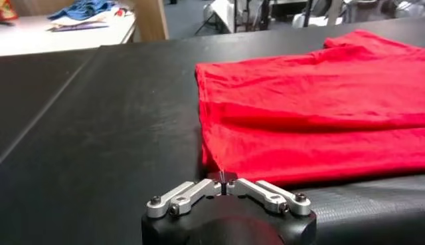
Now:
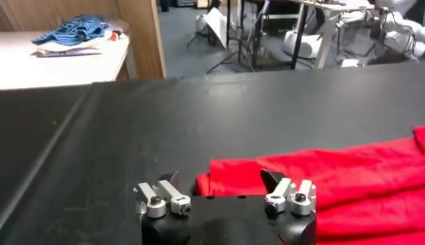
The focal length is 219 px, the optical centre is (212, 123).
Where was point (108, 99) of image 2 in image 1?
[114, 56]
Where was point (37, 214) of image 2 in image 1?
[54, 127]
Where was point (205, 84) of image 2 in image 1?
[205, 42]
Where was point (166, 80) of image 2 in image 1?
[167, 41]
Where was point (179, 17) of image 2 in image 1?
[187, 8]
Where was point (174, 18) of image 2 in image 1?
[182, 9]
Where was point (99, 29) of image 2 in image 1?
[106, 4]
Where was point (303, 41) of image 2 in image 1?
[311, 23]
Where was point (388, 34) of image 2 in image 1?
[399, 6]
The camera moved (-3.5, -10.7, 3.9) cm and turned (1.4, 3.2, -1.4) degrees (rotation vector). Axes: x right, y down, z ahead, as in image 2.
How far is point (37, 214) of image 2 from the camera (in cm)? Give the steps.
Same point in image 1: (54, 127)
Lens distortion: small
Corrected for the turn = (54, 127) rotated by (-1.4, -3.2, 1.4) degrees = (34, 128)
Disparity in y = 128 - 214 = -86 px
Pixels from centre = 128 - 123 = 5 px
Depth = (focal length * move down - pixels from centre * move ahead) / disparity = (219 * (-10.7) - 5 * 3.9) / (-86) = (-2343.3 - 19.5) / (-86) = -2362.8 / (-86) = 27.5 cm
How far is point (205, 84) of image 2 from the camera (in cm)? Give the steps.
Same point in image 1: (205, 42)
Lens distortion: small
Corrected for the turn = (205, 42) rotated by (-1.4, -3.2, 1.4) degrees = (195, 47)
Disparity in y = 47 - 84 = -37 px
Pixels from centre = 47 - 123 = -76 px
Depth = (focal length * move down - pixels from centre * move ahead) / disparity = (219 * (-10.7) - (-76) * 3.9) / (-37) = (-2343.3 - (-296.4)) / (-37) = -2046.9 / (-37) = 55.3 cm
